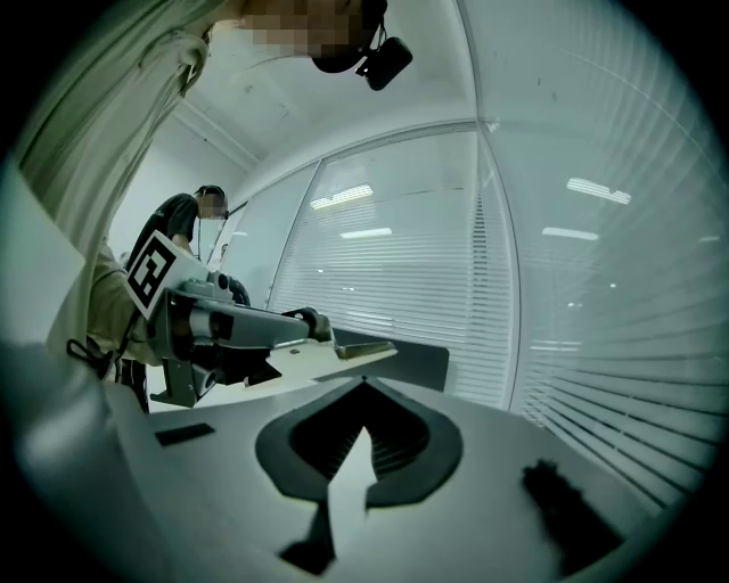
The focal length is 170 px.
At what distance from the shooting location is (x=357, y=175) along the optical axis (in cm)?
88.5

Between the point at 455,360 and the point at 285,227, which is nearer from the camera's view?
the point at 455,360

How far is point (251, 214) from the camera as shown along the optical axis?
1.33 meters

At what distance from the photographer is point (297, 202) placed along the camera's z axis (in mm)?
1039

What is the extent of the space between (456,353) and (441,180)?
2.387ft

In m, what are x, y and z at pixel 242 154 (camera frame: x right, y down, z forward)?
(-1.634, -1.821, 1.618)

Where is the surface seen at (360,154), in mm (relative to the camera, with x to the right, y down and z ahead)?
(-32, -888, 939)

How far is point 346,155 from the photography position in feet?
3.27

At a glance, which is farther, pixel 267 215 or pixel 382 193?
pixel 267 215

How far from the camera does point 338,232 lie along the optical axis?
821mm

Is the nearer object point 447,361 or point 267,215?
point 447,361

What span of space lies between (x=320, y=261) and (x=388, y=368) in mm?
576

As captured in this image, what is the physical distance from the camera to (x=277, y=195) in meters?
1.20

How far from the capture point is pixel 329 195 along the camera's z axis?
0.93 metres

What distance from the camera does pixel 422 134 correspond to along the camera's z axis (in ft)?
2.56

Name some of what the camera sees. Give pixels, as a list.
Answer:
- person (188, 223)

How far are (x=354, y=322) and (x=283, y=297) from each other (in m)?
0.46

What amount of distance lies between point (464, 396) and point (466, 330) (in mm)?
214
